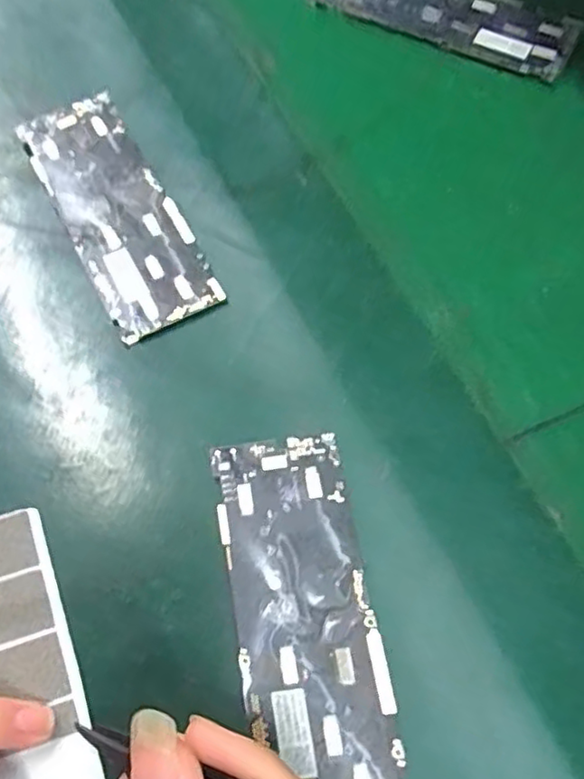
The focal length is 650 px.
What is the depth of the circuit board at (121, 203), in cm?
27.2
